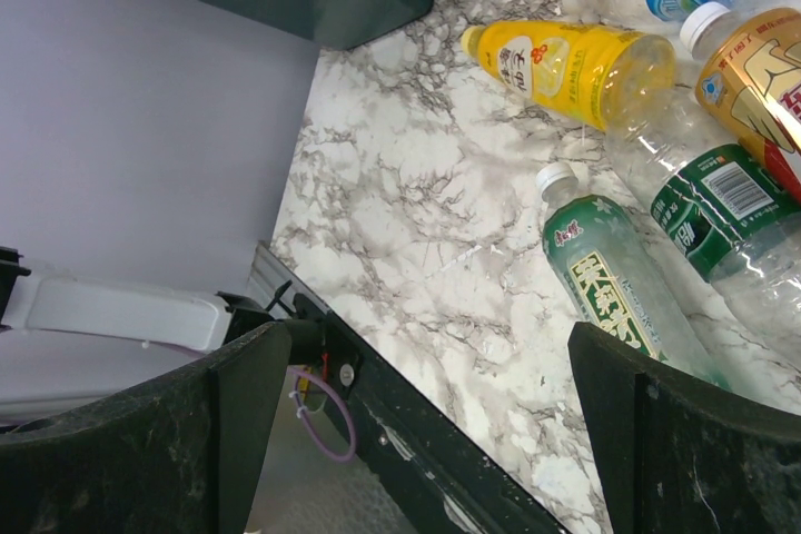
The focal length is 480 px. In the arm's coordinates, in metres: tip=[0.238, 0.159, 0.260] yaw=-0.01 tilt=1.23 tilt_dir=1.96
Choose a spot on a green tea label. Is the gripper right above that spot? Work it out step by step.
Green tea label: at (721, 199)
Where the gripper would land: (684, 340)
Error right in the picture ~ 0.033 m
Error up in the picture ~ 0.075 m
Picture right, in the arm's axes = (cos(yaw), sin(yaw)) = (cos(-0.01), sin(-0.01)) = (1.000, -0.010)
Picture up, in the arm's axes = (-sin(yaw), cos(yaw)) = (0.010, 1.000)
Move = error right * picture right + error up * picture up = 0.033 * (1.000, -0.010) + 0.075 * (0.010, 1.000) = (0.034, 0.075) m
New position = tip + move = (0.238, 0.159) + (0.034, 0.075) = (0.272, 0.234) m
Length of the move = sqrt(0.034**2 + 0.075**2) = 0.082 m
Lined up (within 0.02 m)? 0.082 >= 0.02, so no
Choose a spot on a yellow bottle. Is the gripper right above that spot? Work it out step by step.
Yellow bottle: at (593, 71)
Where the gripper would land: (684, 340)
Error right in the picture ~ -0.031 m
Error up in the picture ~ 0.178 m
Picture right, in the arm's axes = (cos(yaw), sin(yaw)) = (cos(-0.01), sin(-0.01)) = (1.000, -0.010)
Picture up, in the arm's axes = (-sin(yaw), cos(yaw)) = (0.010, 1.000)
Move = error right * picture right + error up * picture up = -0.031 * (1.000, -0.010) + 0.178 * (0.010, 1.000) = (-0.029, 0.178) m
New position = tip + move = (0.238, 0.159) + (-0.029, 0.178) = (0.209, 0.337) m
Length of the move = sqrt((-0.029)**2 + 0.178**2) = 0.180 m
Lined up (within 0.02 m)? 0.180 >= 0.02, so no
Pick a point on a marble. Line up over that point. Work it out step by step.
Marble: at (407, 230)
Where the gripper would land: (684, 340)
Error right in the picture ~ -0.314 m
Error up in the picture ~ 0.136 m
Picture right, in the arm's axes = (cos(yaw), sin(yaw)) = (cos(-0.01), sin(-0.01)) = (1.000, -0.010)
Picture up, in the arm's axes = (-sin(yaw), cos(yaw)) = (0.010, 1.000)
Move = error right * picture right + error up * picture up = -0.314 * (1.000, -0.010) + 0.136 * (0.010, 1.000) = (-0.313, 0.139) m
New position = tip + move = (0.238, 0.159) + (-0.313, 0.139) = (-0.075, 0.298) m
Length of the move = sqrt((-0.313)**2 + 0.139**2) = 0.342 m
Lined up before the move (within 0.02 m)? 0.342 >= 0.02, so no
